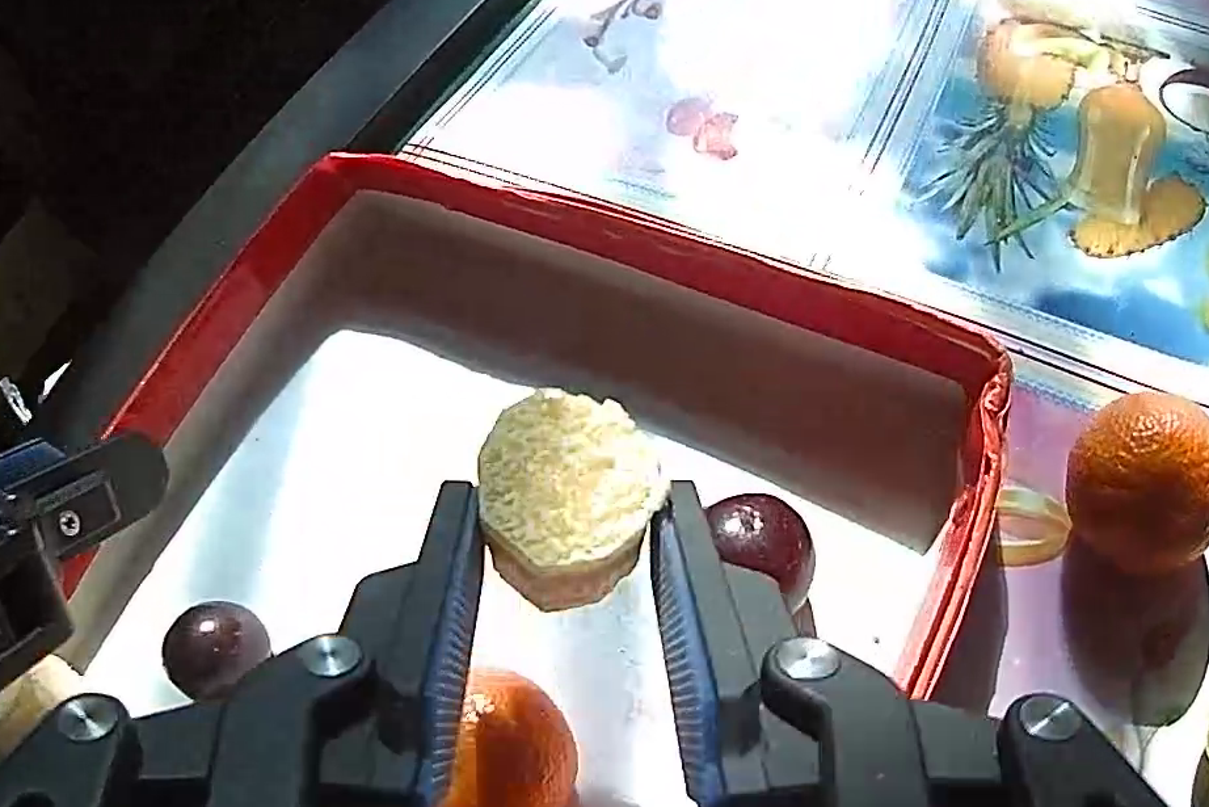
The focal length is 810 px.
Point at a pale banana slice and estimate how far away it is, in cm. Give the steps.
Pixel: (567, 490)
Edge pixels: (478, 463), (644, 534)
Span in pixels = √((644 − 478)² + (534 − 463)²) = 181 px
Physical span ≈ 2.7 cm
Depth = focal length × physical span / span in pixels = 810 × 2.7 / 181 = 12.1 cm
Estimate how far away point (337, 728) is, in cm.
7.0
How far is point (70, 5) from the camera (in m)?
1.325
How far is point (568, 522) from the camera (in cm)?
11.4
